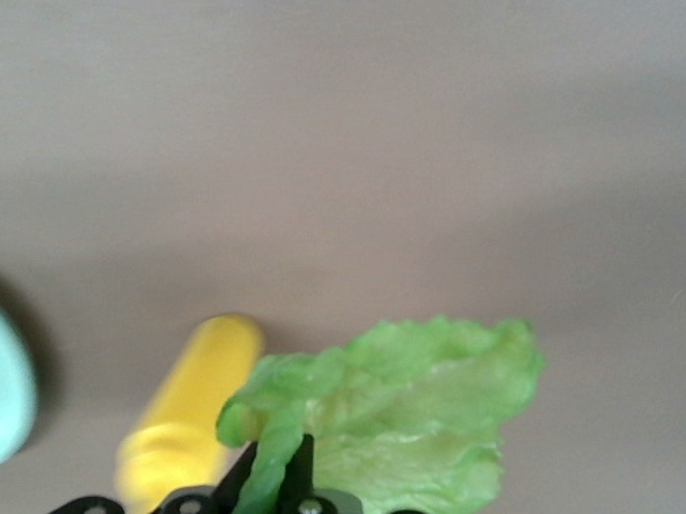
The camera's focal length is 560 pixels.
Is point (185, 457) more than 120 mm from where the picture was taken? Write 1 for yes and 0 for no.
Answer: 1
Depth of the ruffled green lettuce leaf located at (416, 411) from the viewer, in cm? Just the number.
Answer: 15.9
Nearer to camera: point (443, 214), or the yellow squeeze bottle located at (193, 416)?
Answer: yellow squeeze bottle located at (193, 416)
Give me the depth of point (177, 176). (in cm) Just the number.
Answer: 36.7
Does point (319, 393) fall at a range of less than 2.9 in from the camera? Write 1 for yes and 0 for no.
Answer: 0
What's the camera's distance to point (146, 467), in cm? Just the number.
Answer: 26.9
